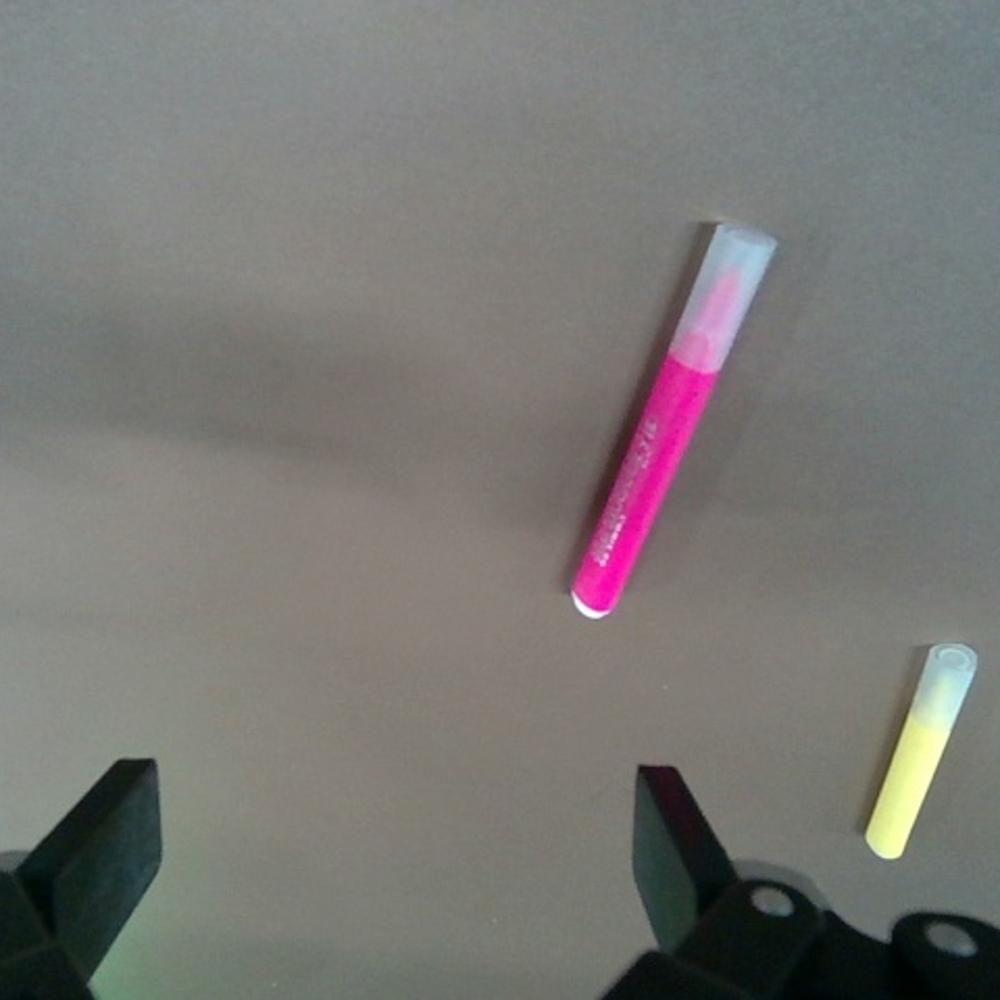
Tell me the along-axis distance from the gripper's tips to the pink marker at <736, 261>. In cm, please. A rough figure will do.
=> 5 centimetres
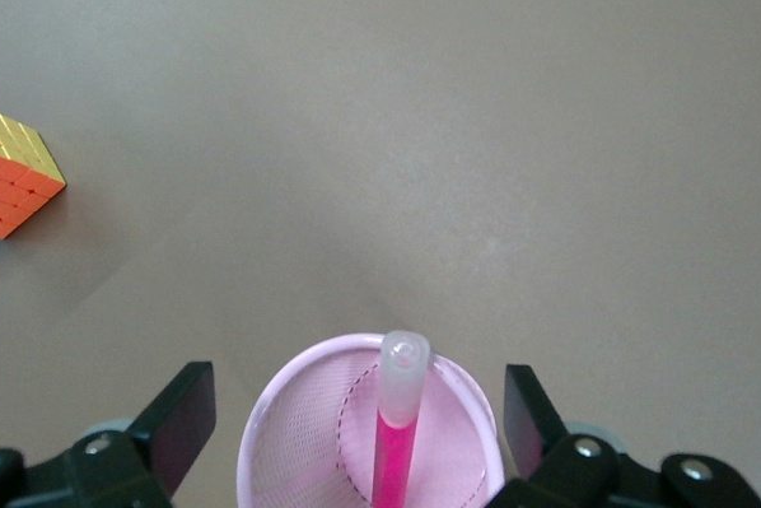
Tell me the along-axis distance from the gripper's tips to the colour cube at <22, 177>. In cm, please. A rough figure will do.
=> 16 centimetres
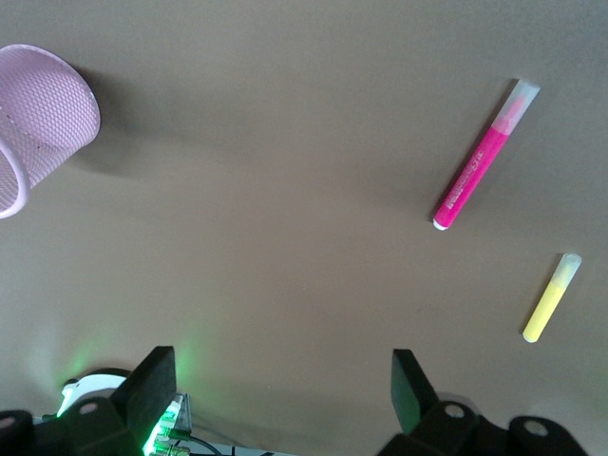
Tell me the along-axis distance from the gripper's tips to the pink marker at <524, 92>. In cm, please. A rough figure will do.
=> 10 centimetres
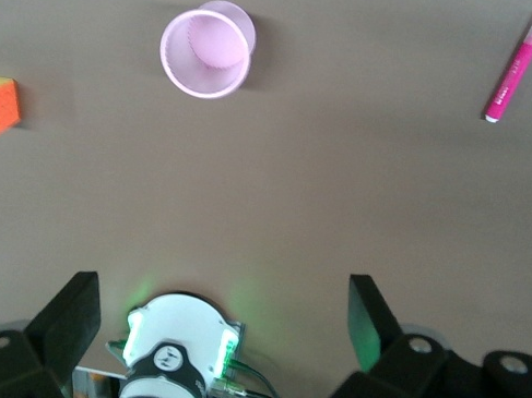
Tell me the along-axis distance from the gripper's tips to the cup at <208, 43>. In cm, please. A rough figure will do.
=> 36 centimetres
